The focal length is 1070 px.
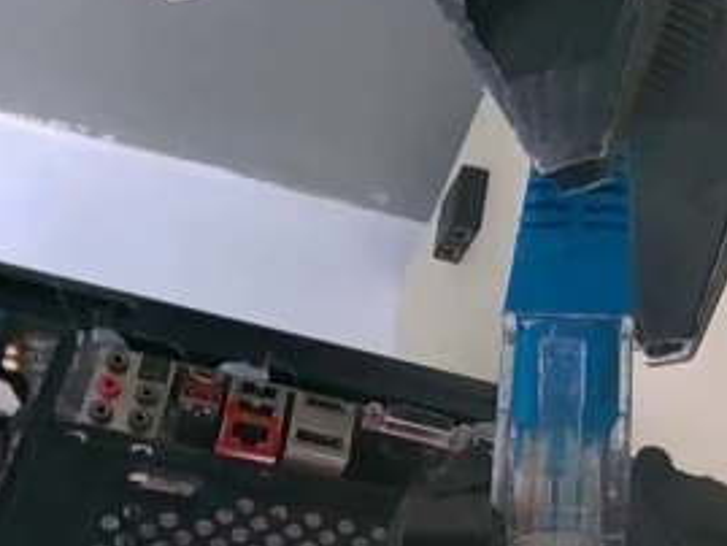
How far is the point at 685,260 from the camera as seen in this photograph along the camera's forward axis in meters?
0.16

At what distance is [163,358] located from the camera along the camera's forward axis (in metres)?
0.36

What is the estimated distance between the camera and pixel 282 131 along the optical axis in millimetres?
888

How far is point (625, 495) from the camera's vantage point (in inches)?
3.38

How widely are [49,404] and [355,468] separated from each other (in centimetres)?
9.6

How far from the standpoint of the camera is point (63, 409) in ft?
1.09

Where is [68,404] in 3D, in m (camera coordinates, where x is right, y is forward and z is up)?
(-0.090, 0.336, -0.041)

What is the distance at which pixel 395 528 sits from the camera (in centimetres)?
8.1

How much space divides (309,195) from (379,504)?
628mm

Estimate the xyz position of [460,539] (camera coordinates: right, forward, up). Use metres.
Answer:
(0.007, 0.078, -0.020)

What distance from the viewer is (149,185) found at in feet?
3.01

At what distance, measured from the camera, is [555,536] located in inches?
3.44

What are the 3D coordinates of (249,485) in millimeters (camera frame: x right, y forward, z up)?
(-35, 327, -66)

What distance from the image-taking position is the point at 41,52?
0.85 meters
